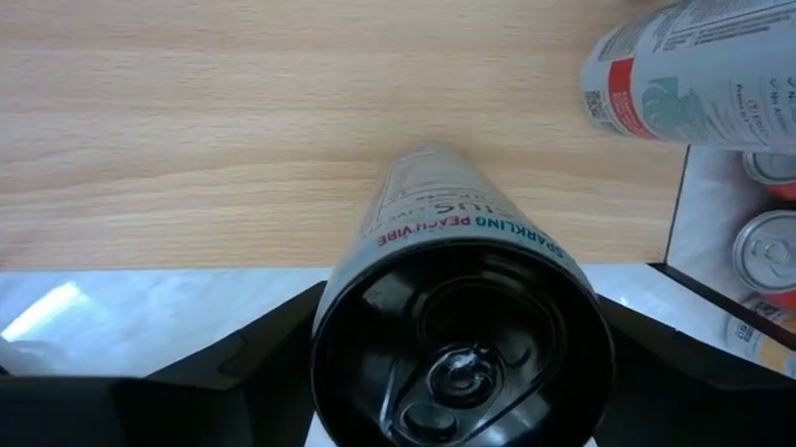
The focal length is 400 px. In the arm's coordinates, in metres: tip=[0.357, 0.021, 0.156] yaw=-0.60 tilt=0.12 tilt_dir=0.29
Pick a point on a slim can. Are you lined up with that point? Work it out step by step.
Slim can: pixel (463, 352)
Where the gripper would land: (438, 297)
Error right in the picture: about -0.002 m
Error up in the picture: about 0.006 m (as if seen from straight overhead; perspective puts the point's pixel below the landing spot)
Picture right, in the arm's axes = (cos(yaw), sin(yaw)) = (cos(-0.60), sin(-0.60)) = (0.825, -0.565)
Picture up, in the arm's axes = (-sin(yaw), cos(yaw)) = (0.565, 0.825)
Move = error right * picture right + error up * picture up = -0.002 * (0.825, -0.565) + 0.006 * (0.565, 0.825) = (0.002, 0.006) m
Goal = tip + move = (0.357, 0.021) + (0.002, 0.006) = (0.359, 0.027) m
Length of the move = sqrt(0.002^2 + 0.006^2) = 0.006 m
Lined up (within 0.02 m)? 0.006 < 0.02, so yes
